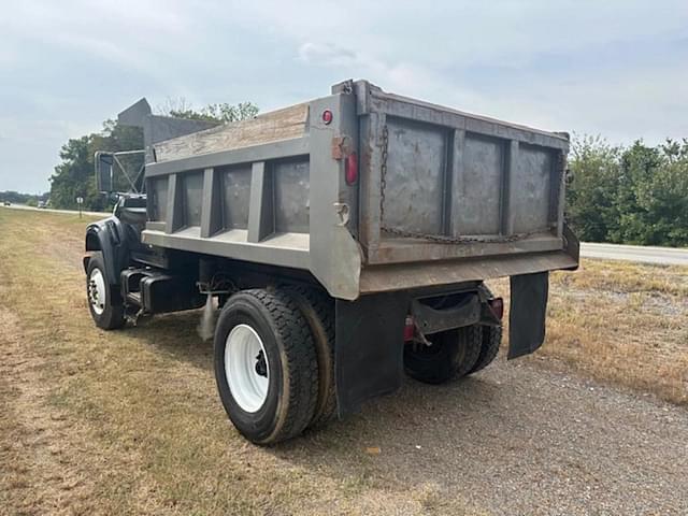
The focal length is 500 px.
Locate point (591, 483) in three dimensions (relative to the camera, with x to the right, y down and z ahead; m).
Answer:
(1.39, 1.26, 2.79)

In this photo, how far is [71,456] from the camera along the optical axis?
2934mm

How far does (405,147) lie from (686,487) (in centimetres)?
245

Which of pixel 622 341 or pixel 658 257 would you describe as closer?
pixel 622 341

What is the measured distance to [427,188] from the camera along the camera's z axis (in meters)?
3.02

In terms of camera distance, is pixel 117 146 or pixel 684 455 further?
pixel 117 146

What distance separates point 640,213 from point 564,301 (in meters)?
22.0

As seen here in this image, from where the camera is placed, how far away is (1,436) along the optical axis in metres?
3.14

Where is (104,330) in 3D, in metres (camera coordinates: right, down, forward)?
(-2.72, 0.83, 5.69)

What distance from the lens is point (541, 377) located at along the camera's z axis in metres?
4.44

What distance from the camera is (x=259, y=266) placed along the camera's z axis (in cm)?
374

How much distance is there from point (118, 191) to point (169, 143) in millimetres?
1987

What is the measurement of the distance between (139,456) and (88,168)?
222 feet

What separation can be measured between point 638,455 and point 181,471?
2.76 meters

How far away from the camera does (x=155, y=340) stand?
541cm

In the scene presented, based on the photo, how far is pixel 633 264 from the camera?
11.6 meters

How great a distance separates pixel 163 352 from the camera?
5.01m

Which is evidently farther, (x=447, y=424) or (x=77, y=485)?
(x=447, y=424)

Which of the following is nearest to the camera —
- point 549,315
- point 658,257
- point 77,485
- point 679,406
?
point 77,485

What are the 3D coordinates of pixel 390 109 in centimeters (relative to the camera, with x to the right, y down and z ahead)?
(25, -80, 269)

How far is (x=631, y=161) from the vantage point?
89.7 feet

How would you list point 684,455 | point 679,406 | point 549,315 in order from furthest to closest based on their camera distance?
point 549,315
point 679,406
point 684,455

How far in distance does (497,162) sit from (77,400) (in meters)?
3.49
